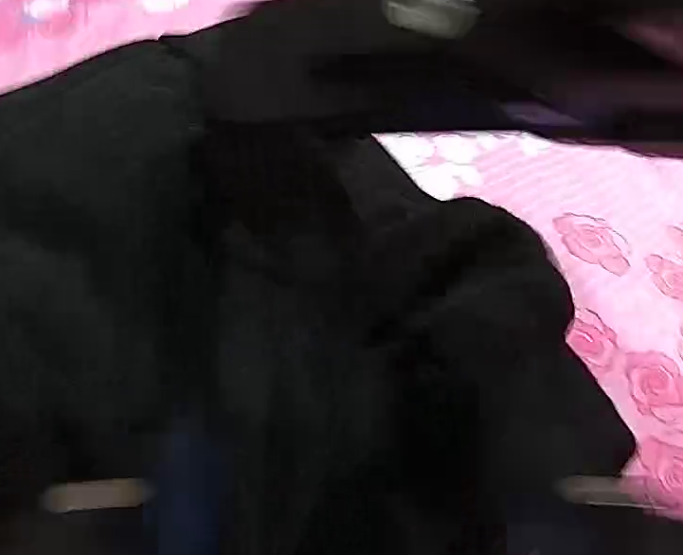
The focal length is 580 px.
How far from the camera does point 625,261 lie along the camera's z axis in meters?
0.27

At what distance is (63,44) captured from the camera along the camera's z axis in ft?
1.05

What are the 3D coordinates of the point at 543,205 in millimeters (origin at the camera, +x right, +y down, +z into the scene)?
(102, -36, 282)

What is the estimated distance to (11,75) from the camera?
29.5 centimetres

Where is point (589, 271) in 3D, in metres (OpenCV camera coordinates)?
(0.116, -0.002, 0.257)

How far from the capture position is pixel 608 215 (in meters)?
0.29

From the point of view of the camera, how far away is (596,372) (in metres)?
0.22

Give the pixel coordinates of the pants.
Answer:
[72,320]

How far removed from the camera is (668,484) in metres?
0.18

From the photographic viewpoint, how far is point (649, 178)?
316mm

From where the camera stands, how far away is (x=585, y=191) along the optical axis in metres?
0.30
